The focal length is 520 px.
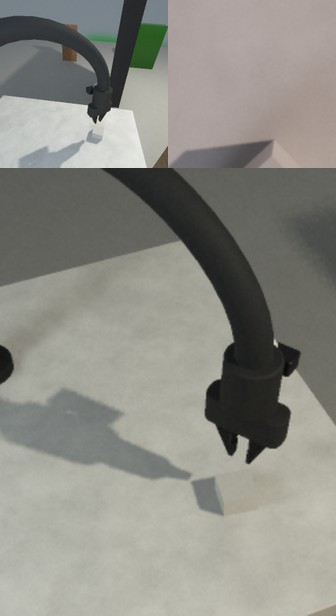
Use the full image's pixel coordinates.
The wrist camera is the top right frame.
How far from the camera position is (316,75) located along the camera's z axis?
197 millimetres

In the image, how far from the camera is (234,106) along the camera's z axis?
20.0cm

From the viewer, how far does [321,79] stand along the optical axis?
197mm

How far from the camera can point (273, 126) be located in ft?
0.656

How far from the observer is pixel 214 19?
7.81 inches

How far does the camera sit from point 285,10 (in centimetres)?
19.6

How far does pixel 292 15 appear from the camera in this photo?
0.644ft
